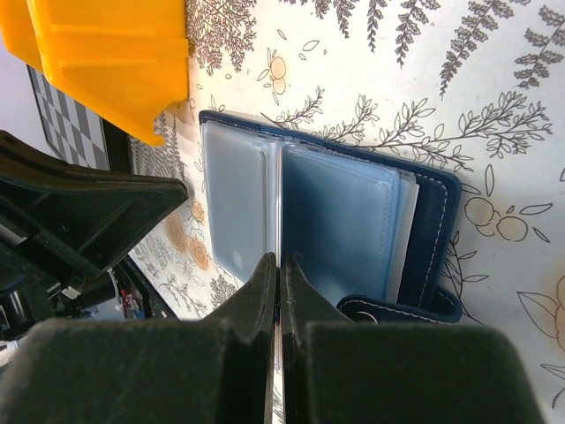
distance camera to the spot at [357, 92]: 132 millimetres.
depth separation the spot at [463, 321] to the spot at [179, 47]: 73 millimetres.
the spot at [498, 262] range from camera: 111 millimetres.
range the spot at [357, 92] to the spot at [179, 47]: 121 millimetres.
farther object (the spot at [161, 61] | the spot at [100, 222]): The spot at [100, 222].
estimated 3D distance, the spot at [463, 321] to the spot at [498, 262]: 28 millimetres.
